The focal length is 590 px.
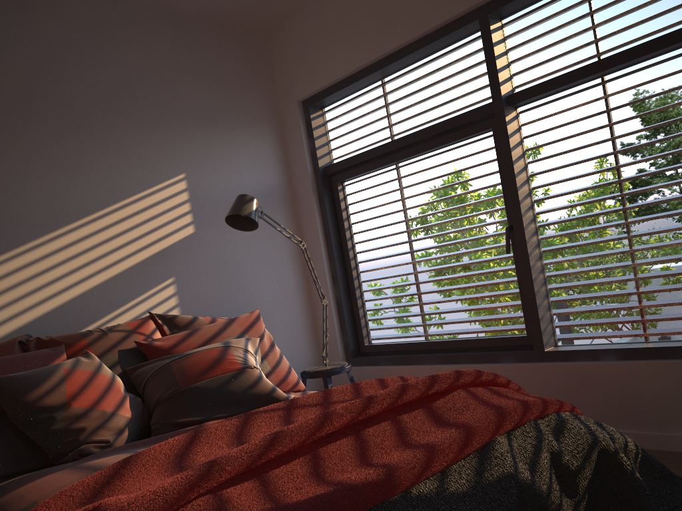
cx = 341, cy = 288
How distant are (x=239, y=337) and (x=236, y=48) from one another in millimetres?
2195

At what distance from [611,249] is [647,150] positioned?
498mm

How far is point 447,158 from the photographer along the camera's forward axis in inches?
141

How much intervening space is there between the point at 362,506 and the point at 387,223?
8.95ft

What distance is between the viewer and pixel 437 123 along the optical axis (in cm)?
352

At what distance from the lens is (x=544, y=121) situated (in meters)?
3.12

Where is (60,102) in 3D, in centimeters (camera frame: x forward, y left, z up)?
(325, 155, 102)

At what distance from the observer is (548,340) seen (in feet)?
10.5

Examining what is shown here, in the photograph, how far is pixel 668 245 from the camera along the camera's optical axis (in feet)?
9.09

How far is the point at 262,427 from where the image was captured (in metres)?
1.88

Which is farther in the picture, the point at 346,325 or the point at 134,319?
the point at 346,325

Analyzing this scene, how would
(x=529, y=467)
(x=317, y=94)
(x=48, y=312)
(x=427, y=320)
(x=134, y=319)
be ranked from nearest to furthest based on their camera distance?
(x=529, y=467)
(x=48, y=312)
(x=134, y=319)
(x=427, y=320)
(x=317, y=94)

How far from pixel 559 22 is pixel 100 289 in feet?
9.24

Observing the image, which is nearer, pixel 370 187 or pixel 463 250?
pixel 463 250

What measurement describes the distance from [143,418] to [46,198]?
1.41 metres

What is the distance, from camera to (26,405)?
224cm

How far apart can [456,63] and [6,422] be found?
9.62ft

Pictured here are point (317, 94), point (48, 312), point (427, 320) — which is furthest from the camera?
point (317, 94)

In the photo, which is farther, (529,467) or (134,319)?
(134,319)

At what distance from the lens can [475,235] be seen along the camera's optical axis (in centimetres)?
350

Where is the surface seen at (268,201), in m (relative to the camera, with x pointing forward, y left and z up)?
(4.17, 0.51, 0.61)

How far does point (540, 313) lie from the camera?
3.16 m

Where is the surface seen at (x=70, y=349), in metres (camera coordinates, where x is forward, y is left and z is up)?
(2.83, 1.30, -0.30)
